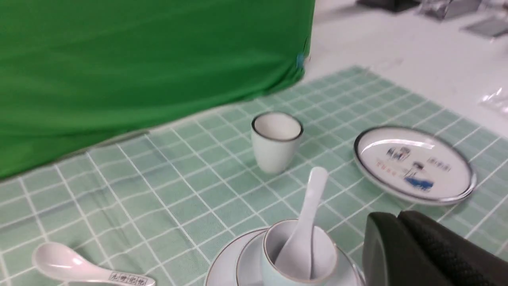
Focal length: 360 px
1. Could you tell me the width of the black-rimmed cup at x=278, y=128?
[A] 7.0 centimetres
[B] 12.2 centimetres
[A] 7.0 centimetres
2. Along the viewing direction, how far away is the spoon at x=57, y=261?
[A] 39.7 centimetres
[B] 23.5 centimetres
[A] 39.7 centimetres
